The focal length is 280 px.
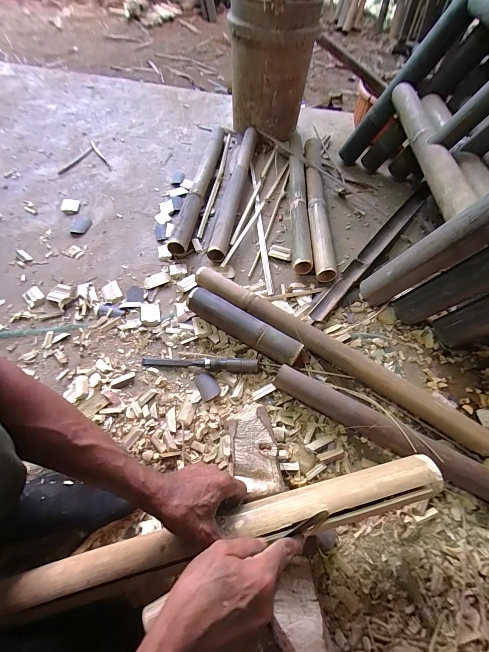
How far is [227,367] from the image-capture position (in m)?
0.561

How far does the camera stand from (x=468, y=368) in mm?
598

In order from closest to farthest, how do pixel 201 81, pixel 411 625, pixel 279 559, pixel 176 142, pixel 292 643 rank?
pixel 279 559 < pixel 292 643 < pixel 411 625 < pixel 176 142 < pixel 201 81

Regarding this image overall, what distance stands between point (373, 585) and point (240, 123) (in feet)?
4.298

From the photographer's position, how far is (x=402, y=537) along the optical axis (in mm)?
444

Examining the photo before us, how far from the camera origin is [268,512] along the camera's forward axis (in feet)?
1.250

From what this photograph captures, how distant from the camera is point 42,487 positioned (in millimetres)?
421

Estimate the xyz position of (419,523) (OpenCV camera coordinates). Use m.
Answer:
(0.285, 0.321, 0.453)

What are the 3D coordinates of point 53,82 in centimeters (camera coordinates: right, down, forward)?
(-83.1, -106.0, 121.0)

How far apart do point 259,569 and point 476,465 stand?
1.314 ft

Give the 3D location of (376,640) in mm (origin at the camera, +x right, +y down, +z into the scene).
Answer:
(184, 435, 385)

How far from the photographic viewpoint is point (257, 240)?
30.79 inches

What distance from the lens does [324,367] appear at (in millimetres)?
589

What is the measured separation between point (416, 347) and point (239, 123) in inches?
38.84

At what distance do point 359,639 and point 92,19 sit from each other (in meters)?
2.869

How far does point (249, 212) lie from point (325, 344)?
0.490 metres

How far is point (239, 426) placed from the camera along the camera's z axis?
473mm

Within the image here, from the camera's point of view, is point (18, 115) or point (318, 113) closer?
point (18, 115)

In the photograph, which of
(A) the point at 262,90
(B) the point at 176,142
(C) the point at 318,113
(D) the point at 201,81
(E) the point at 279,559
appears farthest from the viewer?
(D) the point at 201,81

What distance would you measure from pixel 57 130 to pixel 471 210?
1.308 m

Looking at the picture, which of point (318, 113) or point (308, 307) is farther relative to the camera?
point (318, 113)

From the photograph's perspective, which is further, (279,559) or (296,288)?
(296,288)

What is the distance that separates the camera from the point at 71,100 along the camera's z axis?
111.0cm
